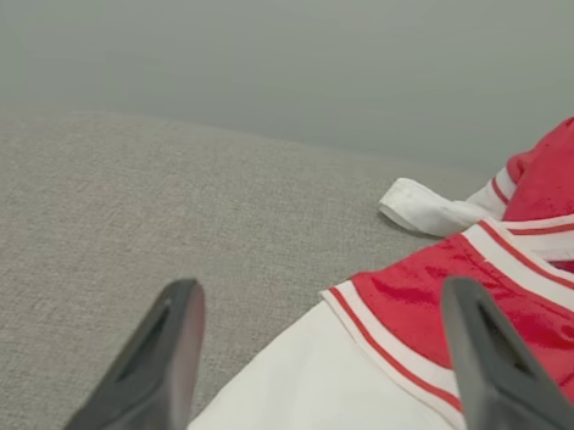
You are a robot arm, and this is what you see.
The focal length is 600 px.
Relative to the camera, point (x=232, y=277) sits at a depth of 281 mm.
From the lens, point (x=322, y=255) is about 304 mm away.
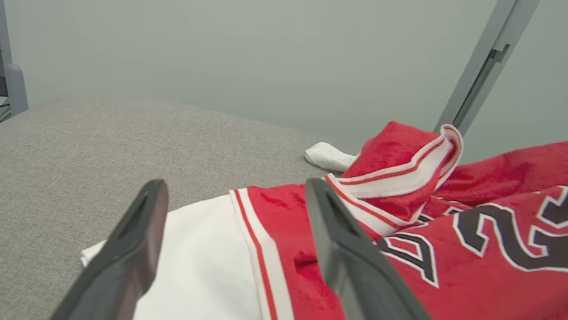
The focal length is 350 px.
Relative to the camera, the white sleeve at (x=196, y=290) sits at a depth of 214 mm.
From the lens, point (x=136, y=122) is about 394 mm away.
